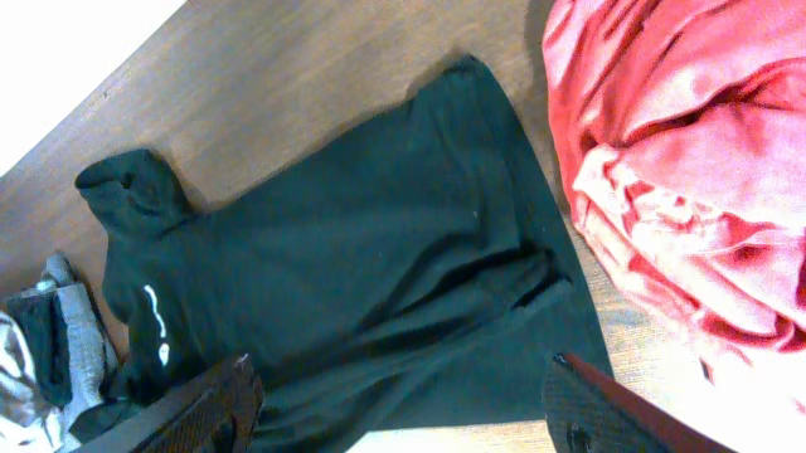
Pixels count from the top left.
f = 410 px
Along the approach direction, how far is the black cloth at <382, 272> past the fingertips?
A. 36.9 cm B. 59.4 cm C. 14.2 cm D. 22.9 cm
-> D
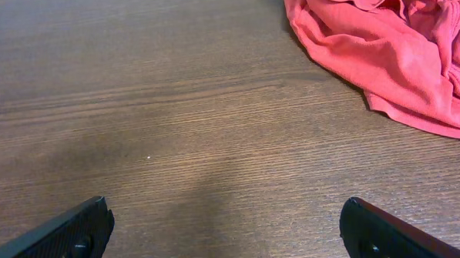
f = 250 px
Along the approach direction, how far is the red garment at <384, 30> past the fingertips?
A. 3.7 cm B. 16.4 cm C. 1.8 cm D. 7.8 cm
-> B
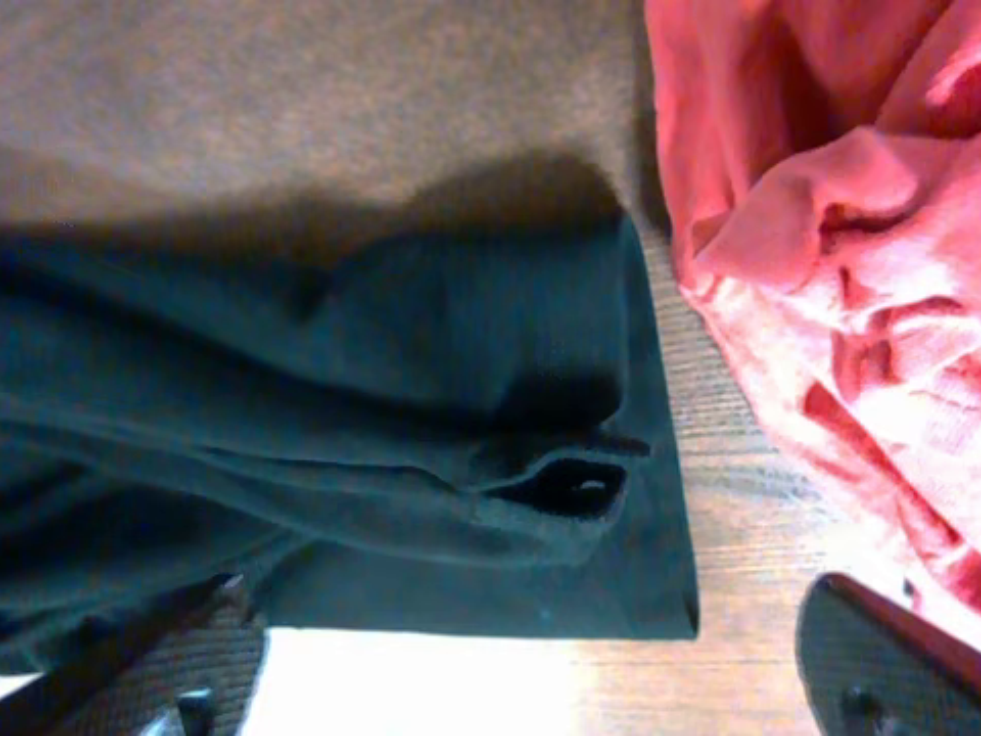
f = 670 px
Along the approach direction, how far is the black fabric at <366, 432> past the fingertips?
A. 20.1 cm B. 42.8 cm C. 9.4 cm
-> C
